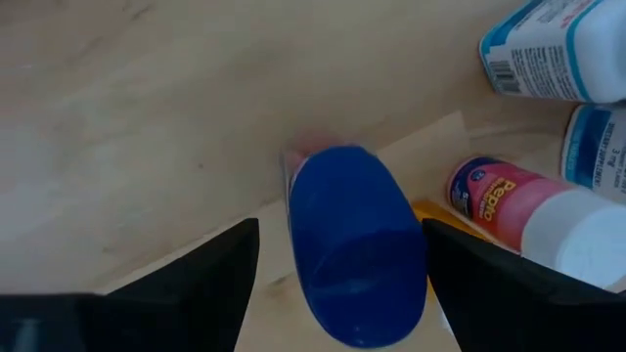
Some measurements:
The blue-capped bottle near (357,244) is at a depth of 3 inches.
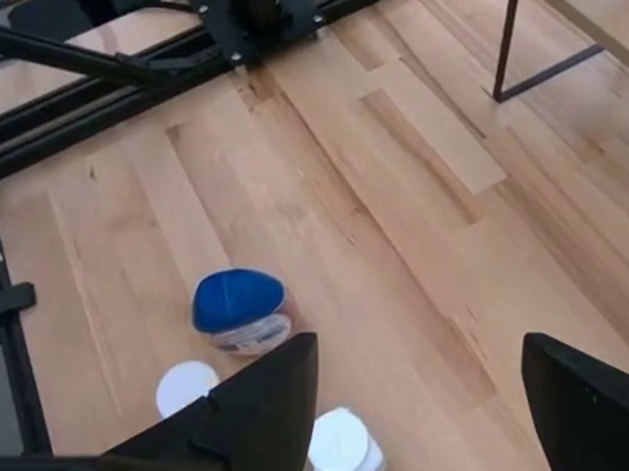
The blue-capped bottle near (237,306) is at a depth of 14 inches.
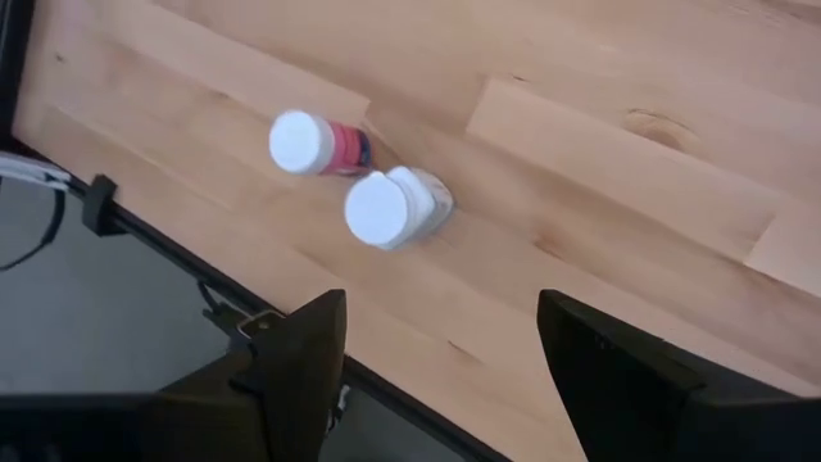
The pink bottle near (321,145) is at a depth of 10 inches.
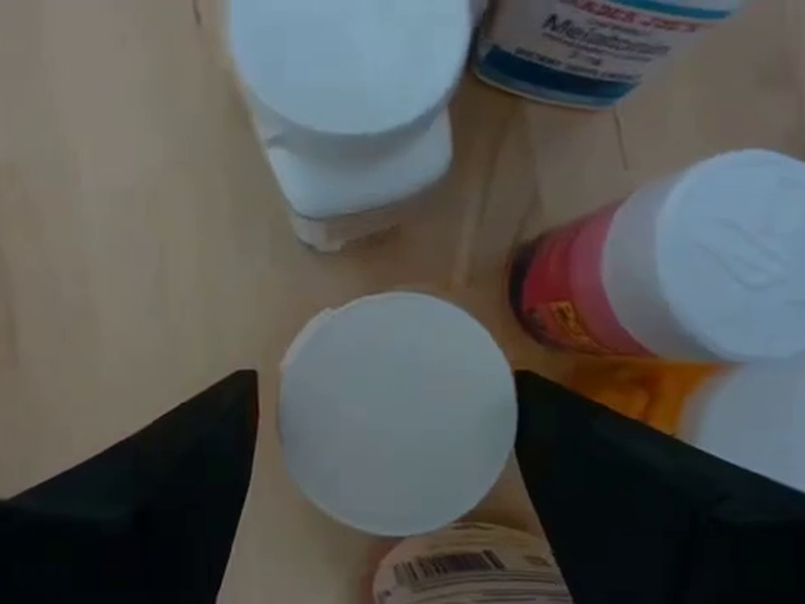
The white-capped bottle near (394,408) is at a depth of 4 inches.
